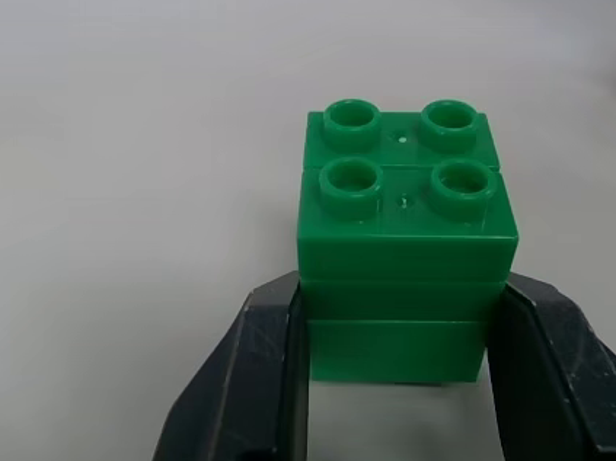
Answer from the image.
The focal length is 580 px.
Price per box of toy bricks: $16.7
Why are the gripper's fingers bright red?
The gripper's fingers aren't red; they are black or very dark.
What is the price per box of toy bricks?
$16.7 per box
How much is the distance from the green cube @ (405, 237) to the point at (440, 282)? Roughly is fine.
11 mm.
In three-dimensional space, how far apart are the point at (300, 297) and the point at (350, 451)? Roughly is fine.
27 mm.
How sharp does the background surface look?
The background surface looks soft and plain, with little sharp detail.
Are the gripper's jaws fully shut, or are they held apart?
The jaws are held apart, with bricks between them.
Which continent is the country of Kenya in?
Kenya is in Africa.
I'd like the distance from the camera to the point at (434, 354). Roughly is fine.
101 mm.
I need to know if the green cube @ (405, 237) is closer than 51 mm to the camera.
No.
